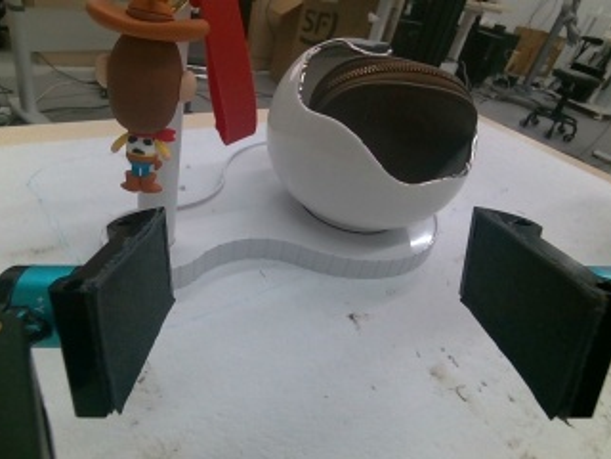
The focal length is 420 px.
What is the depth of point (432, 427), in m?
0.188
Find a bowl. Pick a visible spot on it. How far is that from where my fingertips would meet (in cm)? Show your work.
Where the fingertips would meet: pixel (316, 257), depth ≈ 11.4 cm
Bowl: pixel (354, 163), depth ≈ 22.6 cm
Ahead = object depth - fingertip depth = 22.6 - 11.4 = 11.2 cm
Right of the fingertips ≈ 3.0 cm
Down from the fingertips ≈ -4.3 cm
Total distance = √(ahead² + right² + down²) = √(11.2² + 3.0² + (-4.3)²) = 12.4 cm
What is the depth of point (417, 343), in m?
0.229
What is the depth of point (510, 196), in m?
0.424
